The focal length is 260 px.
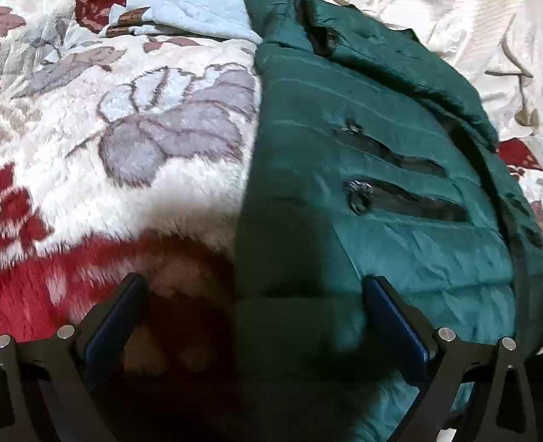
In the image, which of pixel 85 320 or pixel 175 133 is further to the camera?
pixel 175 133

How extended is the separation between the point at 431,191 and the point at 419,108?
5.40 inches

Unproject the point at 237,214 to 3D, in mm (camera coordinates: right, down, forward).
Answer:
(-16, -3, 120)

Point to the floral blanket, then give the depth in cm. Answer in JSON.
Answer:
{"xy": [90, 134], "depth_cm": 12.7}

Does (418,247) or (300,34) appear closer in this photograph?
(418,247)

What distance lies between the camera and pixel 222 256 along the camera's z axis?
0.111 metres

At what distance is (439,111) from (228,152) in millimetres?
285

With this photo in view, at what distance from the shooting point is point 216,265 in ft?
0.358

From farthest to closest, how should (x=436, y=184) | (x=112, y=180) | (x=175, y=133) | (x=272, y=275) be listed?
1. (x=436, y=184)
2. (x=175, y=133)
3. (x=112, y=180)
4. (x=272, y=275)

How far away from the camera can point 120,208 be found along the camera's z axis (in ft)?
0.361

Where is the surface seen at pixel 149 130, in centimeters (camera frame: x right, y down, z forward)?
(-7.2, -5.3, 13.6)

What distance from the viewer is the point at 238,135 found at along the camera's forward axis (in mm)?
142

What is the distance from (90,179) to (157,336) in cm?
8.7

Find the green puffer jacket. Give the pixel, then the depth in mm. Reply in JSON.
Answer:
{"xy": [366, 167], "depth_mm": 142}

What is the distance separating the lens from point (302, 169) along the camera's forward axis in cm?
11.7

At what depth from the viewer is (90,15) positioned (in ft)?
0.739

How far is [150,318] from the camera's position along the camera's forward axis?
0.317 ft

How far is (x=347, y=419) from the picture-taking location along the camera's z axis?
7.4 centimetres

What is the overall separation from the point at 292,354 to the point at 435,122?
0.271m
